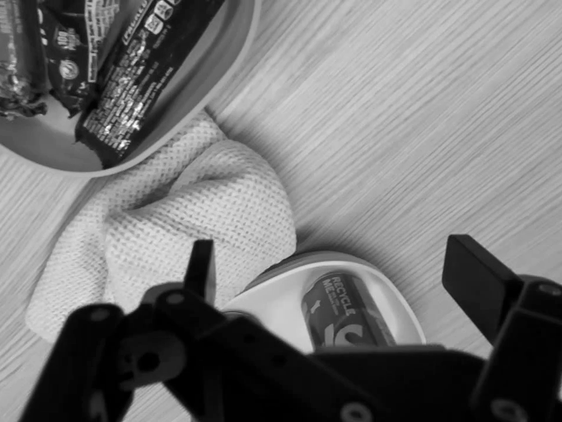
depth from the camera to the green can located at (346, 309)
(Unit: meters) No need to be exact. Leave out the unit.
0.31

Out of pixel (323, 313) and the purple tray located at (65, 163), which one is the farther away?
pixel (323, 313)

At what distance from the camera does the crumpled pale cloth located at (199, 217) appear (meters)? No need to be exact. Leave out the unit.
0.25

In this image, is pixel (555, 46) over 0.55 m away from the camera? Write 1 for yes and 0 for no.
0

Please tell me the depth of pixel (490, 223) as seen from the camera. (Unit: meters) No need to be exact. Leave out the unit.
0.35

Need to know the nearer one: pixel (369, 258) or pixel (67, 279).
pixel (67, 279)

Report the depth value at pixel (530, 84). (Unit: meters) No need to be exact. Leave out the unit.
0.29

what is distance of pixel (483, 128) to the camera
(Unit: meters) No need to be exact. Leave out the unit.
0.30

